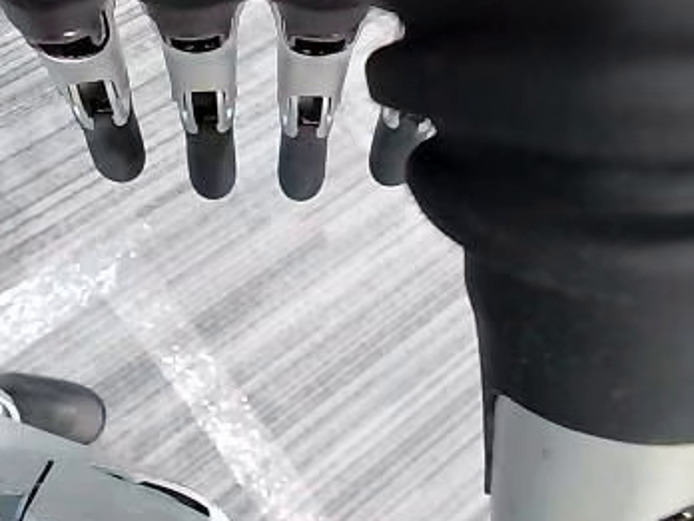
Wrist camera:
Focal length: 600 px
**For my depth test, please say which of the spot at (495, 168) and the spot at (166, 354) is the farther object.**
The spot at (166, 354).

**Let me know the depth of the spot at (220, 248). Answer in mm. No need to be exact.**
606 mm.

**Is it the spot at (284, 20) or the spot at (122, 368) that's farther from the camera?**
The spot at (122, 368).

**Are the camera and the spot at (22, 224) separated by more than 300 mm? (Y/N)**
Y.

**How far is the spot at (495, 168) located from the spot at (284, 20), in mm? No need to be exact.**
91 mm.

**Report the depth value at the spot at (421, 58). Answer in mm. No need to be exact.**
67 mm.

**Roughly how far is the spot at (122, 368) from the spot at (166, 354) in the actual scene, in mm? No need to be exact.**
44 mm.

